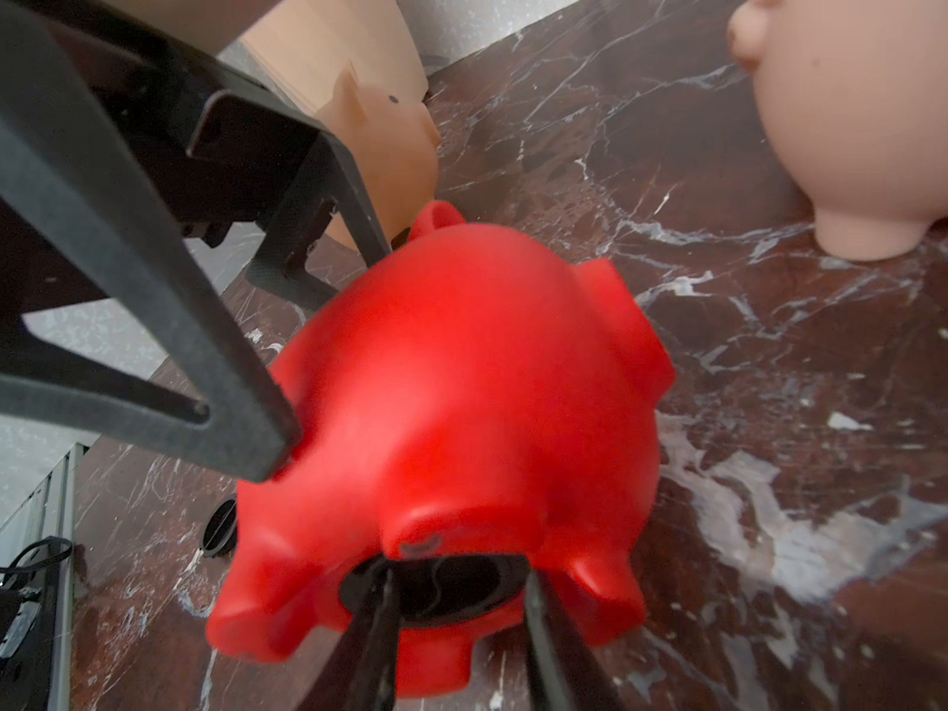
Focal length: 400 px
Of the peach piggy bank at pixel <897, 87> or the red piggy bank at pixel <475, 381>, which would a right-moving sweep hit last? The peach piggy bank.
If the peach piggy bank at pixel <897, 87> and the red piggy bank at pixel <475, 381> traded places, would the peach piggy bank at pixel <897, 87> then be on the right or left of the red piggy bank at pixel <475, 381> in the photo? Left.
